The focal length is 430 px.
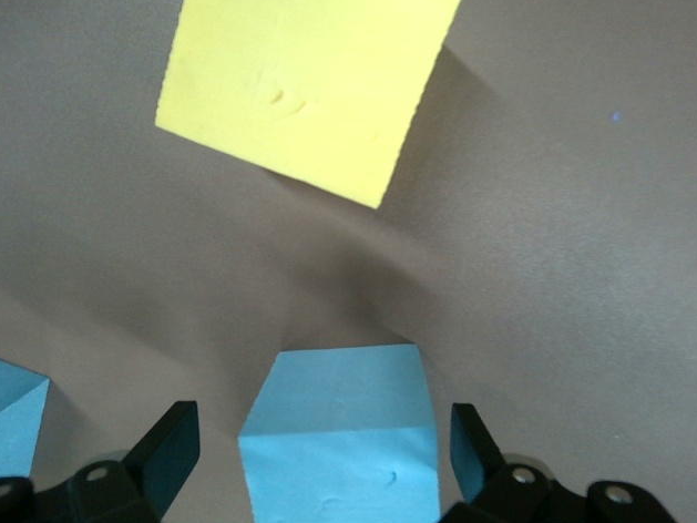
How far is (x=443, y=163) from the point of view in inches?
6.45

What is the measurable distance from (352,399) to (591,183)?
0.393 feet

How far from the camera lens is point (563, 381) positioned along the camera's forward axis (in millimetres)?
182

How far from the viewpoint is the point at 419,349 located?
0.18 meters

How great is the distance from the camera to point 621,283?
0.557 feet

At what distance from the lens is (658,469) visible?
0.616ft

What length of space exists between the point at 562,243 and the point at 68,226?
204mm

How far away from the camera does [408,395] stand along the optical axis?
146 mm

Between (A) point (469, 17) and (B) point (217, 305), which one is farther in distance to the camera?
(B) point (217, 305)

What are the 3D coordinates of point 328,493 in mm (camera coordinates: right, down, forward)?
(-6, 72, 132)

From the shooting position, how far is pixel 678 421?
18.2cm

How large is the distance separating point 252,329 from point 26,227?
0.347 ft

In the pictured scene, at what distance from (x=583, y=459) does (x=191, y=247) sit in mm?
196

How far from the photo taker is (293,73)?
0.339 ft

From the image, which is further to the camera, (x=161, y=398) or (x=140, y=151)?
(x=161, y=398)

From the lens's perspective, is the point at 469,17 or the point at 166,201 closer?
the point at 469,17

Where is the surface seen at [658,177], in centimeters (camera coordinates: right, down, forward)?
(11.7, -3.1, 15.9)

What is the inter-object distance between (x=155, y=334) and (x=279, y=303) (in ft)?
0.19

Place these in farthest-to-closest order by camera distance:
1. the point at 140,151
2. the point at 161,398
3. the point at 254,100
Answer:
the point at 161,398
the point at 140,151
the point at 254,100

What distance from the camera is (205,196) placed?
17.4 cm

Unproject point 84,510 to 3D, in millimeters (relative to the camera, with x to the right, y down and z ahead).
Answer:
(-58, 54, 93)

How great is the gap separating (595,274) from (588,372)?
4.3 centimetres

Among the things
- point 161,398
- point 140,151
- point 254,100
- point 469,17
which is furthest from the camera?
point 161,398
